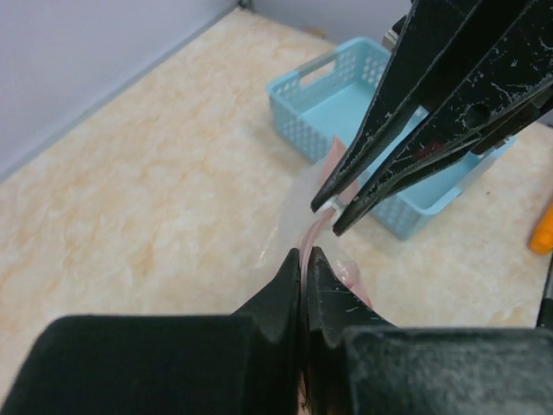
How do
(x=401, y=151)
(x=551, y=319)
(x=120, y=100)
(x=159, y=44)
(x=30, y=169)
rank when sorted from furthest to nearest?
(x=159, y=44)
(x=120, y=100)
(x=30, y=169)
(x=551, y=319)
(x=401, y=151)

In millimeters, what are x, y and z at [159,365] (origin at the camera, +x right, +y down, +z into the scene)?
(-10, 13, 32)

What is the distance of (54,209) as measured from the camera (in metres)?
0.53

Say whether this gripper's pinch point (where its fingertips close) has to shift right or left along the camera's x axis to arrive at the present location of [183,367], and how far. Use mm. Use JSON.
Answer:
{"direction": "left", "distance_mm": 20}

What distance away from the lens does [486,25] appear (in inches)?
4.47

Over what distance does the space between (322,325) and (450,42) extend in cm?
10.2

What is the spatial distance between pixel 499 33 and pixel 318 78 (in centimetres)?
56.8

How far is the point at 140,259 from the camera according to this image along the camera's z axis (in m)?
0.48

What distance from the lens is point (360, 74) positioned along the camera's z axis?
2.112ft

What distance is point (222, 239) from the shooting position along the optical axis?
493mm

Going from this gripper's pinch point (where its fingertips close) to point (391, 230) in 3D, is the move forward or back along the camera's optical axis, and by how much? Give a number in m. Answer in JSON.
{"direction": "forward", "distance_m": 0.338}

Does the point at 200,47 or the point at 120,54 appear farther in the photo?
the point at 200,47

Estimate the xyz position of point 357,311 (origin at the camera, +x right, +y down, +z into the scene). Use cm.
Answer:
(1.9, 2.4, 8.4)

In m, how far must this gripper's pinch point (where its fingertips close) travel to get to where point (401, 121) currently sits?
0.07

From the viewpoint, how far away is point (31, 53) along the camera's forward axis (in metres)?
0.54

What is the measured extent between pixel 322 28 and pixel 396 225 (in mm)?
531

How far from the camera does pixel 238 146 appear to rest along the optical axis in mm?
584

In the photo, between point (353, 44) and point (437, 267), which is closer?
point (437, 267)

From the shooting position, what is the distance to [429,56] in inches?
4.92

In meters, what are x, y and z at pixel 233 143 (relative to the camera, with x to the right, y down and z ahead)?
(-0.065, -0.098, 0.587)

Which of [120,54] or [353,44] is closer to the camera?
[353,44]

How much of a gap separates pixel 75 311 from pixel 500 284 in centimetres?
51.4

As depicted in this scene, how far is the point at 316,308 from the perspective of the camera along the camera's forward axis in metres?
0.09

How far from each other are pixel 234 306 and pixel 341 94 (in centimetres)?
40.6

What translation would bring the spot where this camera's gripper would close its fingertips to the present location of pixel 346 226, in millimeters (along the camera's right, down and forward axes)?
(20, -10, 21)

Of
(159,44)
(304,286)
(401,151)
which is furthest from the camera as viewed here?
(159,44)

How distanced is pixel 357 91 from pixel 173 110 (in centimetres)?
31.6
